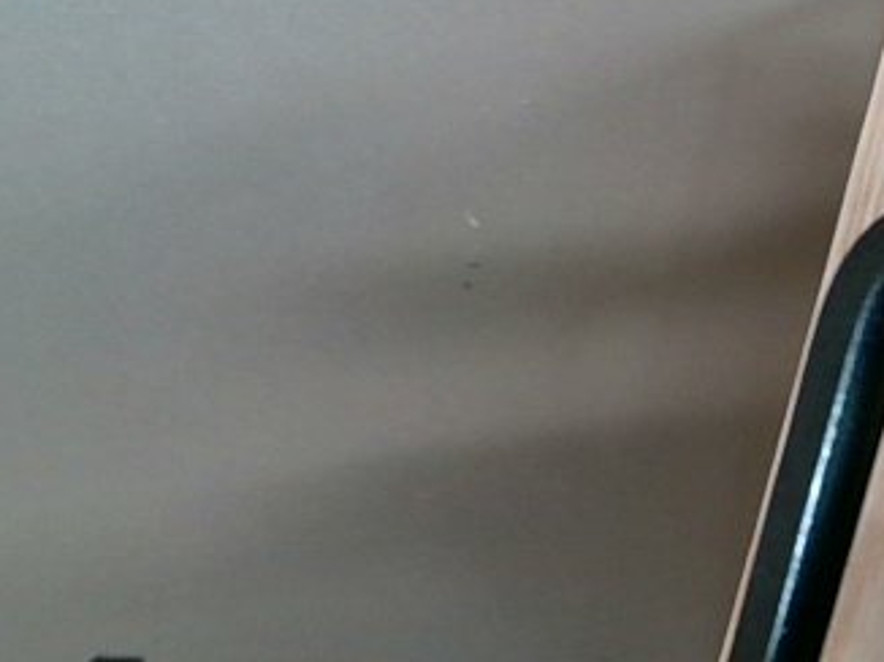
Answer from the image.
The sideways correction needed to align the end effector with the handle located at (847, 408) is 50 mm to the right.
